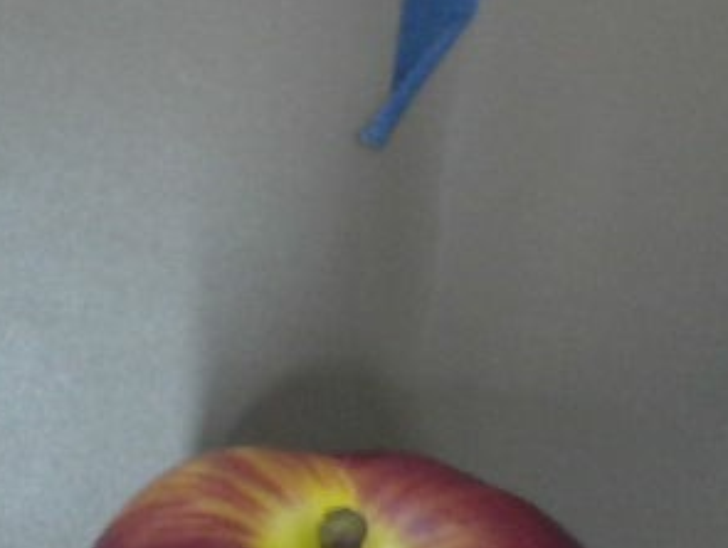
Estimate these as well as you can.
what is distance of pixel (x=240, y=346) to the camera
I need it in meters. 0.166 m
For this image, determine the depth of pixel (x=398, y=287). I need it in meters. 0.164 m
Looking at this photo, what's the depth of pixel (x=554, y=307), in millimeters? 164 mm
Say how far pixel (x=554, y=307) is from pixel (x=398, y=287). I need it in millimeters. 22 mm
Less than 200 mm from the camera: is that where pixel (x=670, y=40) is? Yes
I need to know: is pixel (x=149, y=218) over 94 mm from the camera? Yes
